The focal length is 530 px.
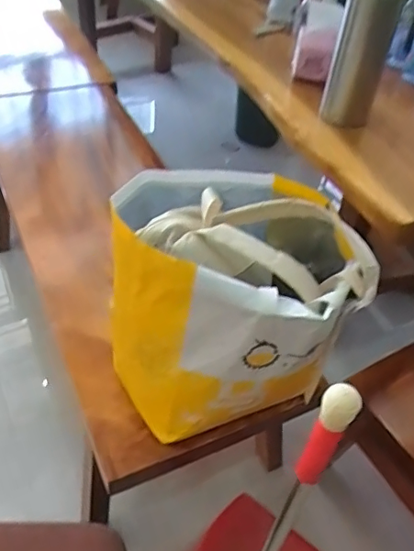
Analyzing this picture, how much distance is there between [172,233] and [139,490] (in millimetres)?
661

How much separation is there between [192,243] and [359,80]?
1.459 feet

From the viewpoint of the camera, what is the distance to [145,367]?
741 millimetres

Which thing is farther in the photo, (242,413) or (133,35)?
(133,35)

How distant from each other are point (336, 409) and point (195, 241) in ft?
1.041

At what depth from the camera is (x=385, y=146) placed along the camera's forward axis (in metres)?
0.966

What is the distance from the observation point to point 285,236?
875 mm

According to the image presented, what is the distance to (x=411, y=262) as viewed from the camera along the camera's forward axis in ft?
4.822

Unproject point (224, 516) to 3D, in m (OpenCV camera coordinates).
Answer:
(0.036, 0.501, 1.112)

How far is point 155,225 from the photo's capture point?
0.703m

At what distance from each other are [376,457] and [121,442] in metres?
0.523

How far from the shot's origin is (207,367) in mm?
713

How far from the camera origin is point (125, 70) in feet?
8.697

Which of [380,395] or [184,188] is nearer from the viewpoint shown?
[184,188]

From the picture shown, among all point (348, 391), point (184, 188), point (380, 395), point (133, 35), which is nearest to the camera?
point (348, 391)

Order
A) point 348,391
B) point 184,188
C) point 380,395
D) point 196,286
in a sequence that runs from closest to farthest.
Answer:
point 348,391 → point 196,286 → point 184,188 → point 380,395

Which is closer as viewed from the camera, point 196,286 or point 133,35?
point 196,286

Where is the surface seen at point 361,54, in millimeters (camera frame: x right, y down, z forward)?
(255, -365, 862)

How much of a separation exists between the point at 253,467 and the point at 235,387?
60.1 centimetres

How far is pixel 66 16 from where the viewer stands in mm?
2481

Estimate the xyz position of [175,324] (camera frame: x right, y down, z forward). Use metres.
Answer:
(-0.041, 0.063, 0.692)

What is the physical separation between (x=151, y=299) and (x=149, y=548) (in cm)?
66.0

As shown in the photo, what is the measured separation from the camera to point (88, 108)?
5.891 ft
